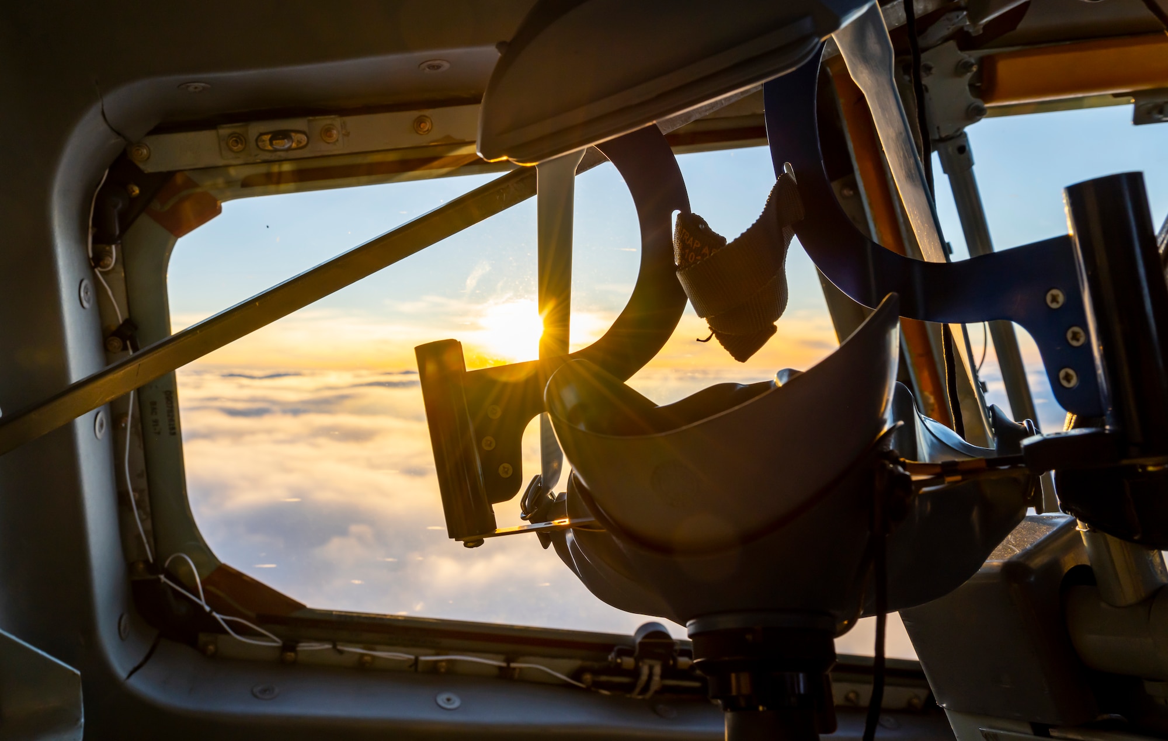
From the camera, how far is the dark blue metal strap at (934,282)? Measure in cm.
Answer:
It's roughly 50.2 centimeters from the lens.
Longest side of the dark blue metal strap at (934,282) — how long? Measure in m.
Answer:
0.210 meters.
